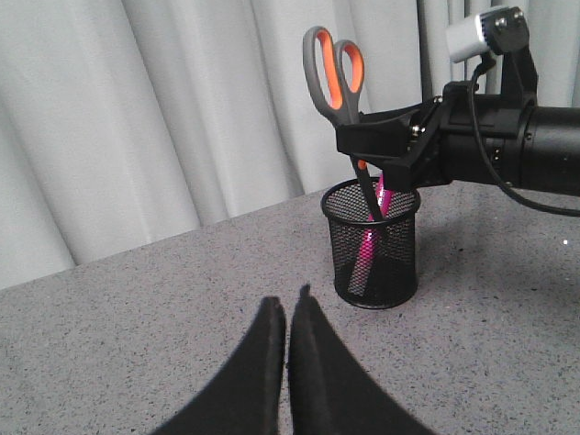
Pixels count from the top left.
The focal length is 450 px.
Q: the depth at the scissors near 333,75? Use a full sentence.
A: In camera coordinates, the scissors near 333,75 has a depth of 33.9 cm.
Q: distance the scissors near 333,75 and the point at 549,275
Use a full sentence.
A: The segment joining the scissors near 333,75 and the point at 549,275 has a length of 27.8 cm.
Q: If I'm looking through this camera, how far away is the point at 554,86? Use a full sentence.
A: Seen from the camera, the point at 554,86 lies at a depth of 73.9 cm.
